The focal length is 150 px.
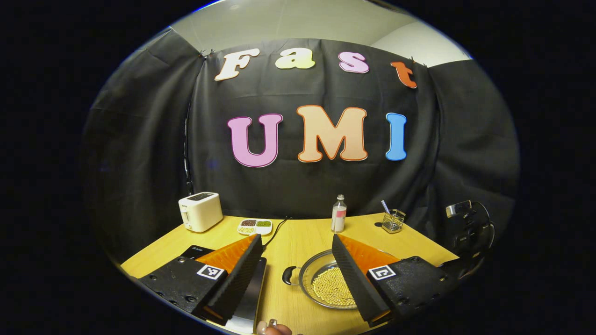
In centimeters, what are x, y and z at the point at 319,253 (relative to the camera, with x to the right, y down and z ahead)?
(5.5, 25.4, 32.6)

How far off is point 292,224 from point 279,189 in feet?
0.70

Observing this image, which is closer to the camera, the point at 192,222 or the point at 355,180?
the point at 192,222

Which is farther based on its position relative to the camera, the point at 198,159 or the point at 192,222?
the point at 198,159

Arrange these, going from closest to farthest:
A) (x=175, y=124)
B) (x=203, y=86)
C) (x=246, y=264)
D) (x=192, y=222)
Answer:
(x=246, y=264) < (x=192, y=222) < (x=175, y=124) < (x=203, y=86)

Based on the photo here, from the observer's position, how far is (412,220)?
0.71 meters

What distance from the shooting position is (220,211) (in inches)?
26.83

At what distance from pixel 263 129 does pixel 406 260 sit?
0.75m

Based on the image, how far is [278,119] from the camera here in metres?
0.69

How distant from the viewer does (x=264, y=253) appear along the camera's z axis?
0.44 m

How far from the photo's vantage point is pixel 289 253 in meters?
0.45

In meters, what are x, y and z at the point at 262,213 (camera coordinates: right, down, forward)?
(-0.202, 0.293, 0.783)

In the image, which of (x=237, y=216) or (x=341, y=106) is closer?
(x=341, y=106)

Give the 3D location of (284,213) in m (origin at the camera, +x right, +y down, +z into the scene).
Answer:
(-0.073, 0.283, 0.768)

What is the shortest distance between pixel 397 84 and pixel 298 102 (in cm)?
60.8

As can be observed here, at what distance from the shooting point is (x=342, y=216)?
574 mm

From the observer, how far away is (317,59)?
24.62 inches

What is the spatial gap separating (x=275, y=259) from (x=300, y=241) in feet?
0.49

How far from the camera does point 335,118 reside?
0.66 meters

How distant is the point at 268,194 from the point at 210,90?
81.6 cm

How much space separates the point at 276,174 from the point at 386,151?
0.58 m

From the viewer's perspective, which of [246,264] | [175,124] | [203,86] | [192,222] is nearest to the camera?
[246,264]

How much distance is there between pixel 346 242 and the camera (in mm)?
123
